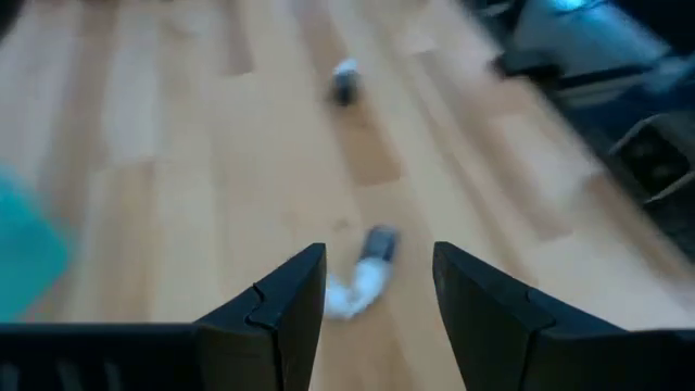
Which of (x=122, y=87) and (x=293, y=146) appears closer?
(x=293, y=146)

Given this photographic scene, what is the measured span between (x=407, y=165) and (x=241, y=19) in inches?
10.34

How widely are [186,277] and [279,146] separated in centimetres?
11.7

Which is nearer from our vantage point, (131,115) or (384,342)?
(384,342)

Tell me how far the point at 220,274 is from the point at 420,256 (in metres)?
0.124

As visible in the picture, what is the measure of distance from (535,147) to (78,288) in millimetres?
328

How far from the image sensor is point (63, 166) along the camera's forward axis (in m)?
0.264

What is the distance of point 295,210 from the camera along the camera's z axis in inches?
9.48

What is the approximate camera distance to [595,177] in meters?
0.255

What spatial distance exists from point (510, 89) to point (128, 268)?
0.328 metres

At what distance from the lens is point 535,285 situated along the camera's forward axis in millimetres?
209

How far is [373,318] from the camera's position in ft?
0.654

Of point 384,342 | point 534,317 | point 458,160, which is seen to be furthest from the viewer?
point 458,160

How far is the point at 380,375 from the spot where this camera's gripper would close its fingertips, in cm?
10.3

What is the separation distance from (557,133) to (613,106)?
0.066 metres

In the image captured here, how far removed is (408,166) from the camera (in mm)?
261

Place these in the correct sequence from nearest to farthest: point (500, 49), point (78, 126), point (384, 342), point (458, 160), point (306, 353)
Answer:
point (306, 353) < point (384, 342) < point (458, 160) < point (78, 126) < point (500, 49)

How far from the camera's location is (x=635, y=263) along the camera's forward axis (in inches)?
8.53

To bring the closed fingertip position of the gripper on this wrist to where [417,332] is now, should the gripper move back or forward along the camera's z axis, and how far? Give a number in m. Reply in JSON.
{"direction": "forward", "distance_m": 0.085}

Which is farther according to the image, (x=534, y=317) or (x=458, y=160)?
(x=458, y=160)

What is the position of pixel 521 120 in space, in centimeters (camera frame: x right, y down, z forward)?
(14.2, -6.5, 29.0)

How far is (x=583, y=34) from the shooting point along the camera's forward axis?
36.1cm

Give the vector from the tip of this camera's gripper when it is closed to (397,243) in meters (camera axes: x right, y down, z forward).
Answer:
(0.021, 0.010, 0.116)

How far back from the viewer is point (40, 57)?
0.342 meters

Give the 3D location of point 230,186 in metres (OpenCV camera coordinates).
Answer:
(-0.085, -0.009, 0.253)

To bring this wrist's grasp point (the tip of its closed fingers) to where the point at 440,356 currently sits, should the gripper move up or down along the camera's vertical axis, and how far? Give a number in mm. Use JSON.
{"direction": "down", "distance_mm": 65}

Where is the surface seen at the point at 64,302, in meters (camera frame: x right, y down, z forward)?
(-0.168, 0.061, 0.205)
